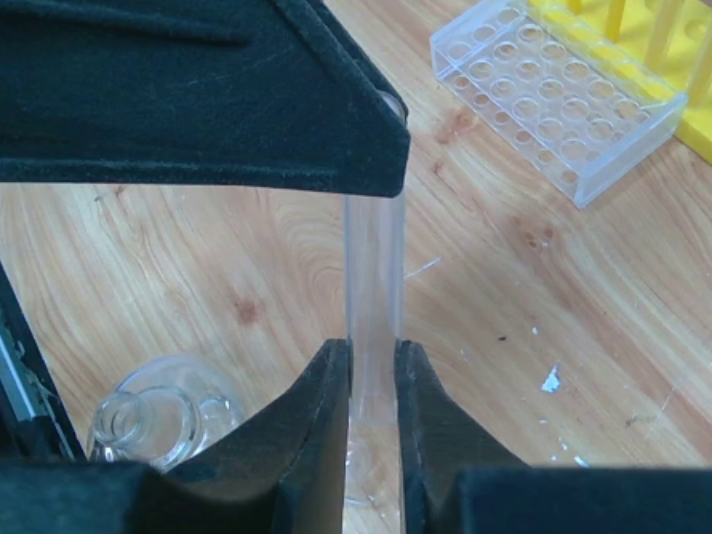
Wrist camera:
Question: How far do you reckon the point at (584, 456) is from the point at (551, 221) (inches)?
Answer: approx. 5.1 inches

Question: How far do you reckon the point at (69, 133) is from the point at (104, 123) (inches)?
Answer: approx. 0.2 inches

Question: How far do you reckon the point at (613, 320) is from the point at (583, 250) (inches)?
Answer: approx. 1.7 inches

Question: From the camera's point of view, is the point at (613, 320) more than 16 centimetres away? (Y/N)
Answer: Y

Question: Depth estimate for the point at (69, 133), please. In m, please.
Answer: approx. 0.098 metres

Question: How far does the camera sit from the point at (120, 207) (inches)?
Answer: approx. 16.3 inches

